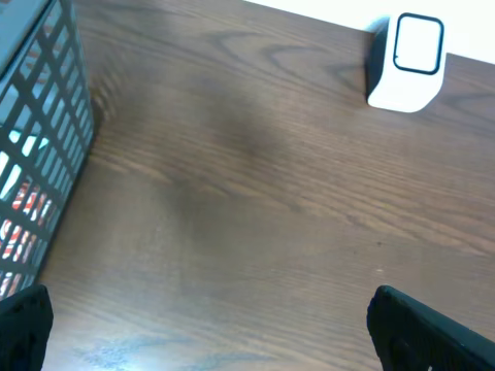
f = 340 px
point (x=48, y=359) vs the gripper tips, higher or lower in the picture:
lower
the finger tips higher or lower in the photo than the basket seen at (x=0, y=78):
lower
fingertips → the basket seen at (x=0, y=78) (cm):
15.2
